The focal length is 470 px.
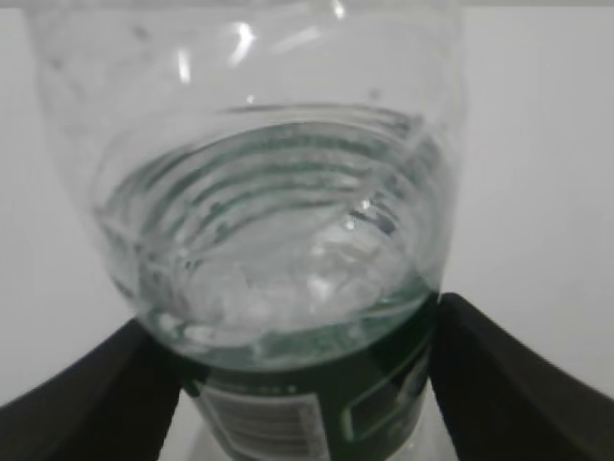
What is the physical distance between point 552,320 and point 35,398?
15.1cm

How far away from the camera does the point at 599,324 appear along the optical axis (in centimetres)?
15.6

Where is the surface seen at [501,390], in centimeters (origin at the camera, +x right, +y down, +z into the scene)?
(3.3, 3.0, 8.2)

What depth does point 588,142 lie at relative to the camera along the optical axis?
0.738ft

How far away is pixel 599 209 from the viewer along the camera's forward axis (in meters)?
0.194

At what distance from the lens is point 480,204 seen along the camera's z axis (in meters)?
0.204

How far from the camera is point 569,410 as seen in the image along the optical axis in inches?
2.76

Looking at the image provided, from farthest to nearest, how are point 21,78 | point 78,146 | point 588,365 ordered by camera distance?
point 21,78 > point 78,146 > point 588,365

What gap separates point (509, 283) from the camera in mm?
172

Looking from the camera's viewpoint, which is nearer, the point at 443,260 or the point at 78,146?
the point at 443,260

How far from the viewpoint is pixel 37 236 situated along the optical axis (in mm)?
221

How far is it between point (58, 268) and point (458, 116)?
0.686 ft

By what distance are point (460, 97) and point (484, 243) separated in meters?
0.114

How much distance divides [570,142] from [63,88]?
32.5 cm

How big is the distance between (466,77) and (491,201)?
11.1cm

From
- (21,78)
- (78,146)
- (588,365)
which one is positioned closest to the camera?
(588,365)

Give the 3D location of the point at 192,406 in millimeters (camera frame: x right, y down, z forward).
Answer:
(-38, 62, 152)

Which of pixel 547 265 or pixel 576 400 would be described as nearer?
pixel 576 400

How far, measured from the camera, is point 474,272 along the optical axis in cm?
17.8

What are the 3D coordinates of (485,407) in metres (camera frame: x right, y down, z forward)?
(0.033, 0.036, 0.088)

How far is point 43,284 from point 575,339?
7.97 inches

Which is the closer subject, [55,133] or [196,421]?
[196,421]

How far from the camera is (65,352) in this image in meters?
0.172
